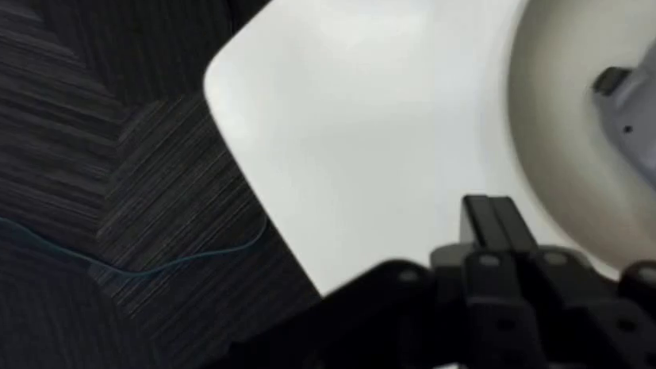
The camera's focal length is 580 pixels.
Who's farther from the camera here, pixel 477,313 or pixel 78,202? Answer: pixel 78,202
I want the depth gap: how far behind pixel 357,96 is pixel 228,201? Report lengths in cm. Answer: 82.5
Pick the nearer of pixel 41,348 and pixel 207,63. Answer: pixel 207,63
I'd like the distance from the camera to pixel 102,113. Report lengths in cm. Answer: 119.9
